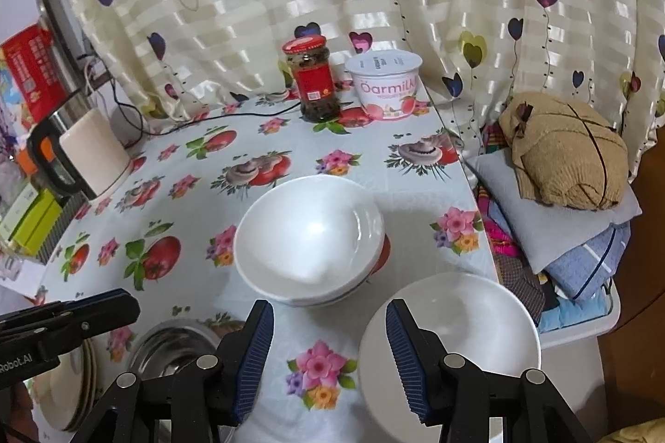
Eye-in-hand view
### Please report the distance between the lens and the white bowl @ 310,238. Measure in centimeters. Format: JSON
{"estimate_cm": 23.5}

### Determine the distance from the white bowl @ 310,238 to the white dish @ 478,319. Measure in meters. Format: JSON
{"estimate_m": 0.144}

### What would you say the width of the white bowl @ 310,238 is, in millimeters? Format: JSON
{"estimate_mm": 109}

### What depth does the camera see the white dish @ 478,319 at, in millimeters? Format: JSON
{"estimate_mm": 161}

